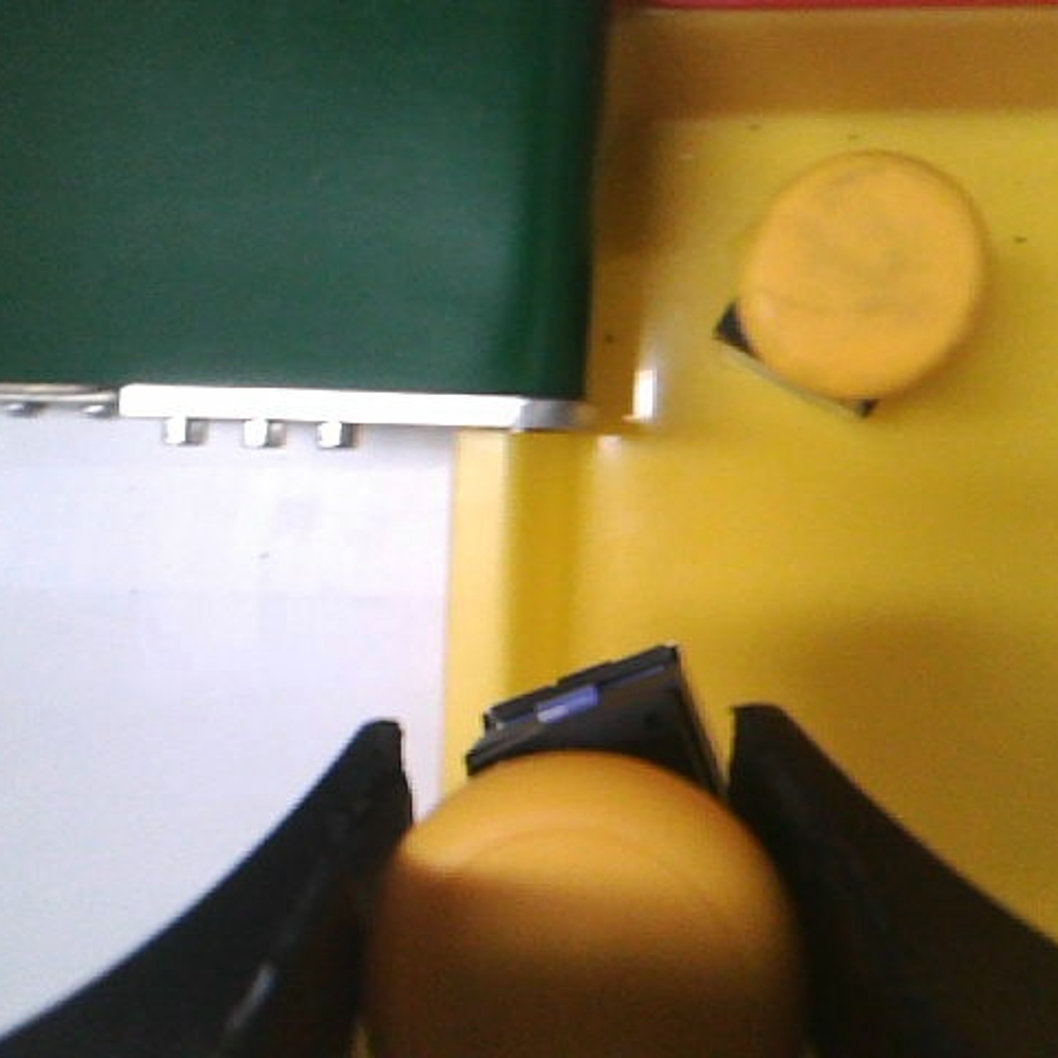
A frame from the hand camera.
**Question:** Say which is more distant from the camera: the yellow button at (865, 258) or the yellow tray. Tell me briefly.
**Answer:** The yellow tray sits farther back.

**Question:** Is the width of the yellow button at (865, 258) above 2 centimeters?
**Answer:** Yes

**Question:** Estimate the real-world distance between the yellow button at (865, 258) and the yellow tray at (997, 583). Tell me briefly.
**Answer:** Roughly 10.1 centimeters.

